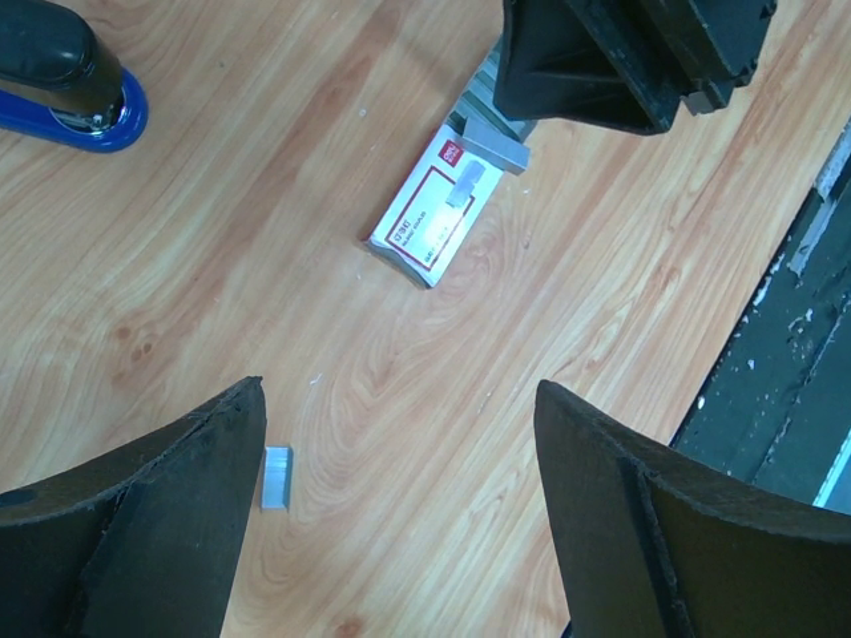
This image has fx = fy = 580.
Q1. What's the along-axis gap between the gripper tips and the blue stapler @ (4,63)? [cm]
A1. ~8.9 cm

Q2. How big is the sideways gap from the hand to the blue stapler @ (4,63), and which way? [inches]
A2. left 4.7 in

